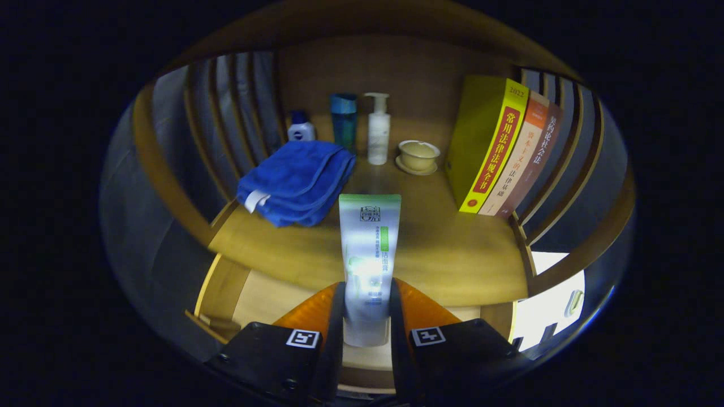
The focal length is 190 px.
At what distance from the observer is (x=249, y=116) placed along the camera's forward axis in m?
0.26

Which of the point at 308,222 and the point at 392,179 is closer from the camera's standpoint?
the point at 308,222

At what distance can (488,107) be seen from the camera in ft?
0.60

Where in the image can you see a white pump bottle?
(378, 131)

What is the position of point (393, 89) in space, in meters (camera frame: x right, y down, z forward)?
(0.054, -0.278, 0.289)

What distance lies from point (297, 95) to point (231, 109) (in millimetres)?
169

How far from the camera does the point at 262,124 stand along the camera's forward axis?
0.31 m

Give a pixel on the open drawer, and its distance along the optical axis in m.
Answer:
[266,299], 0.282 m

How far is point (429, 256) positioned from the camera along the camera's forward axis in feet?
0.79

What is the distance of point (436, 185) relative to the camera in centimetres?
35.9

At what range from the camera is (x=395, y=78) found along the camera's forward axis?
10.60 inches

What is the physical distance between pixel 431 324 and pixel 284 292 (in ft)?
1.02

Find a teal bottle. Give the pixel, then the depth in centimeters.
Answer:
(344, 120), 31.9 centimeters

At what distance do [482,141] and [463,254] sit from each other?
0.20 metres

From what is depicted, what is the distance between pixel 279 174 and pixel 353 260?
0.22m

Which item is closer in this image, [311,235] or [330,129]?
[311,235]

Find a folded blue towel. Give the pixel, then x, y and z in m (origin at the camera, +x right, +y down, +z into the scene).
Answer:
(297,180), at (-0.104, -0.052, 0.261)

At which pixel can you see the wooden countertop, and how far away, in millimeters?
(440,249), 250 millimeters

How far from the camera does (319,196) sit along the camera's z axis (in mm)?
264

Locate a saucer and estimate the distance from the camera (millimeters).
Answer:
(421,172), 372 millimeters

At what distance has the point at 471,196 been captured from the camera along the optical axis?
27.6 cm

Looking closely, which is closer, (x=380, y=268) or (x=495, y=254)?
(x=380, y=268)

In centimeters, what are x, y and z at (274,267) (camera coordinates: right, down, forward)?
(-12.7, 9.0, 22.3)
